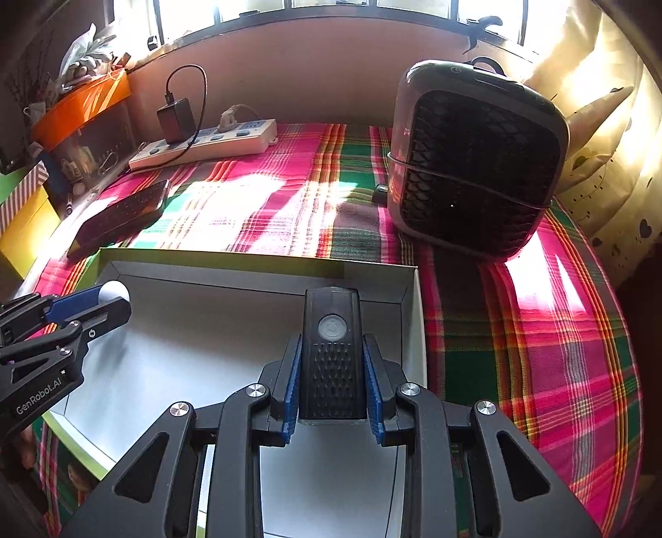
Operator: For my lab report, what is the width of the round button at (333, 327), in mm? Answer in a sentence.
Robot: Measured across, the round button at (333, 327) comes to 13 mm.
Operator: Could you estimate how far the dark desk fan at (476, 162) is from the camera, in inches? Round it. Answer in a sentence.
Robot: The camera sees the dark desk fan at (476, 162) at a depth of 5 in.
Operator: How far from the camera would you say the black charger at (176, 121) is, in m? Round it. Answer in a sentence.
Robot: The black charger at (176, 121) sits 0.27 m from the camera.
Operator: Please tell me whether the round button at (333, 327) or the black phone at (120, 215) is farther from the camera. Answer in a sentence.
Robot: Given the round button at (333, 327) and the black phone at (120, 215), the farther one from the lens is the black phone.
